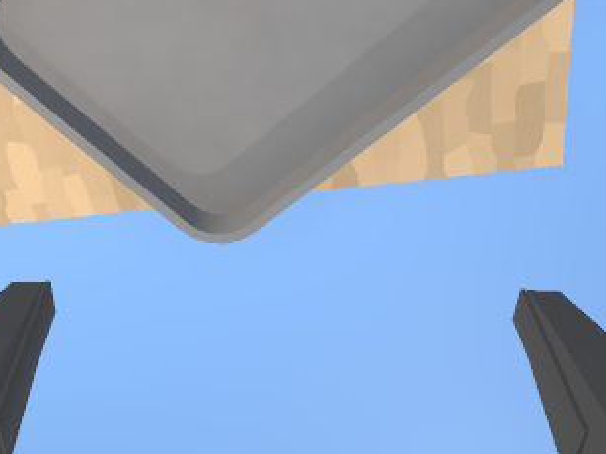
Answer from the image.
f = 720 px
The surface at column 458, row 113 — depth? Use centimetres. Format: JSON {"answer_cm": 33.8}
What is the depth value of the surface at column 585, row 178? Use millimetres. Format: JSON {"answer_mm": 364}
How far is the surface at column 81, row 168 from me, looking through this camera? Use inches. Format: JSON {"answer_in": 13.8}
